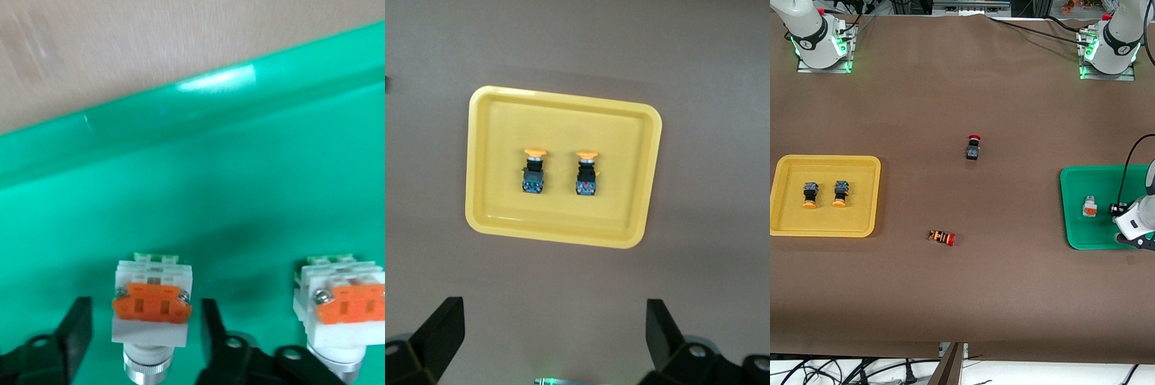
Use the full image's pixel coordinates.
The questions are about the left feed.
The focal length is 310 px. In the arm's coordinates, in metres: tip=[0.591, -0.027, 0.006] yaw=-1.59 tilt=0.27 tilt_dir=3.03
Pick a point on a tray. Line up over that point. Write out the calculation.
Tray: pixel (227, 159)
Where the gripper would land: (145, 313)
Gap right in the image ≈ 0.041 m
Gap up in the image ≈ 0.079 m
Image right, in the arm's axes = (cos(yaw), sin(yaw)) = (cos(-1.59), sin(-1.59)) = (-0.019, -1.000)
Image up, in the arm's axes = (-sin(yaw), cos(yaw)) = (1.000, -0.019)
Move = gap right × image right + gap up × image up = 0.041 × (-0.019, -1.000) + 0.079 × (1.000, -0.019) = (0.078, -0.043) m
New position = tip + move = (0.591, -0.027) + (0.078, -0.043) = (0.669, -0.070) m
Length of the move = √(0.078² + (-0.043)²) = 0.089 m
Lined up before the move (within 0.02 m)? 0.089 ≥ 0.02, so no
